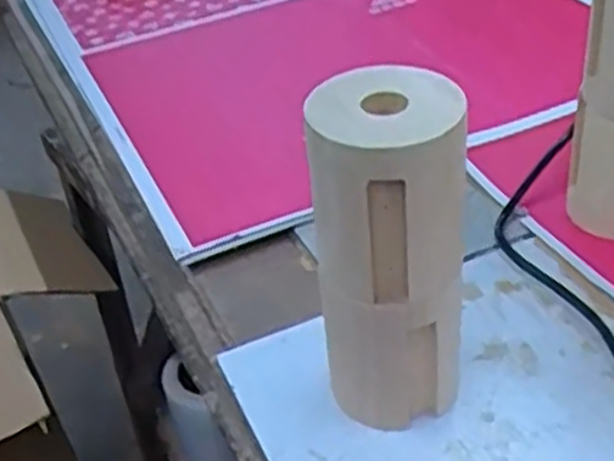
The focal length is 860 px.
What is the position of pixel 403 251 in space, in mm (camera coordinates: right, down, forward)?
(49, 11, 437)

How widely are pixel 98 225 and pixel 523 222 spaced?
22.81 inches

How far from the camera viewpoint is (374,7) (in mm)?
1025

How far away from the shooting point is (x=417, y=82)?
1.421 ft

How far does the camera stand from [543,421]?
1.666 ft

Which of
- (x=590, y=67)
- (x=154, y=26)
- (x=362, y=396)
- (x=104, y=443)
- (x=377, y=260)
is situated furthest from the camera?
(x=104, y=443)

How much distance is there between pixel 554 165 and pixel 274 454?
0.337m

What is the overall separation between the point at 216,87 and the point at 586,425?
829mm

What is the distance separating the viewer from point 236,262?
667 mm

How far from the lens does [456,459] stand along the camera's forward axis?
0.488 meters

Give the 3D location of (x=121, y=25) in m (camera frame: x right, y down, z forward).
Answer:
(-0.237, -0.262, 1.106)

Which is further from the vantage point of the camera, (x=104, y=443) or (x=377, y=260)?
(x=104, y=443)

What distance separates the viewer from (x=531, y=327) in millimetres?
570

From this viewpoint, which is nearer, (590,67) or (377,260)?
(377,260)

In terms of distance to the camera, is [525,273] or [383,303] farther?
[525,273]

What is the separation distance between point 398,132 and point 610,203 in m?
0.277

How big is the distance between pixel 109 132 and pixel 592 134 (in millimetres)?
467

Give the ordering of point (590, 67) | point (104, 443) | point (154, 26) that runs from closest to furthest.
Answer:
point (590, 67), point (154, 26), point (104, 443)

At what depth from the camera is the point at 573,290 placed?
595 mm

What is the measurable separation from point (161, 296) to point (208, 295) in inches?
2.11

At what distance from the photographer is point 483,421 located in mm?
512

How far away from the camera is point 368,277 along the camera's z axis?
17.65 inches

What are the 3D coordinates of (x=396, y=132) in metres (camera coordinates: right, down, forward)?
(0.043, -0.047, 0.413)
